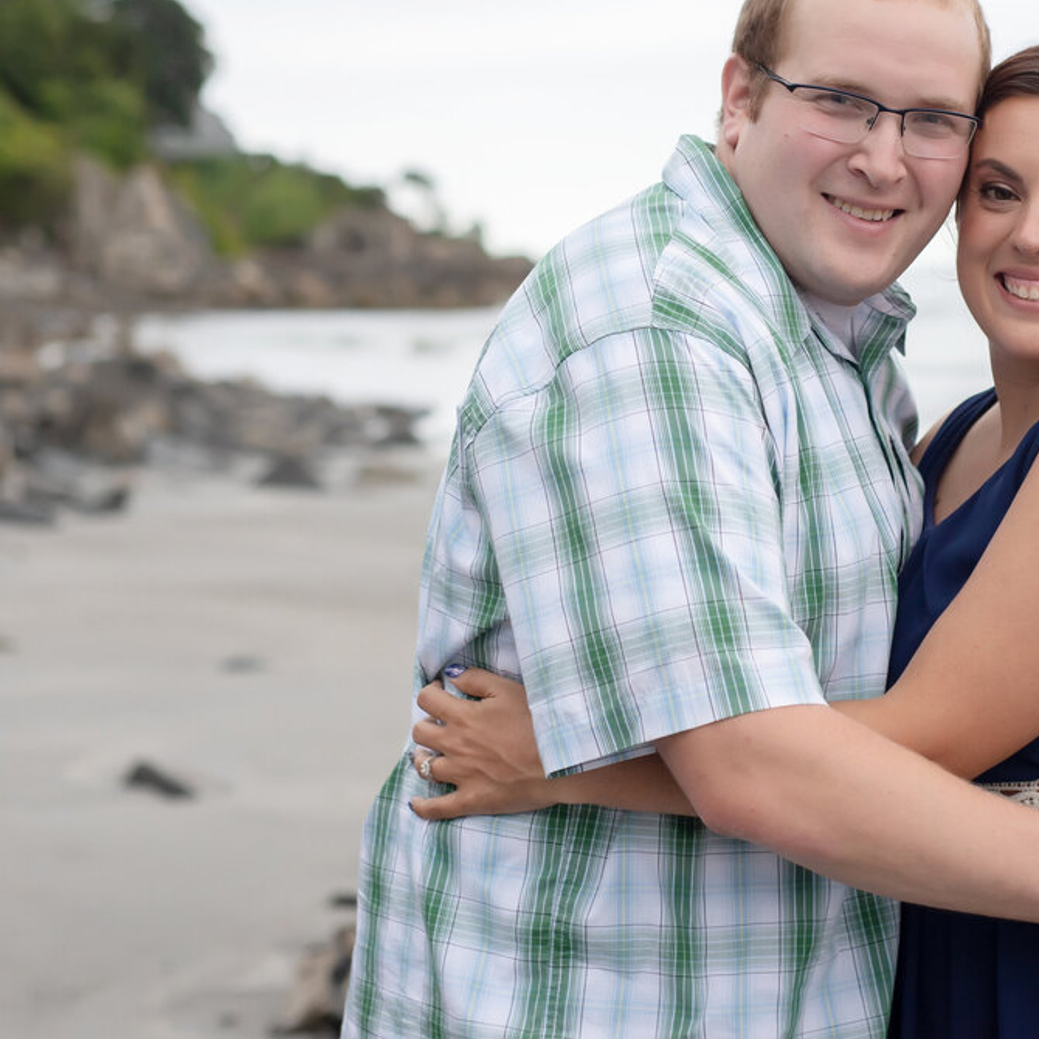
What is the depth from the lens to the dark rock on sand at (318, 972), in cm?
407.8
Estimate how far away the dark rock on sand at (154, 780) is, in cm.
563.7
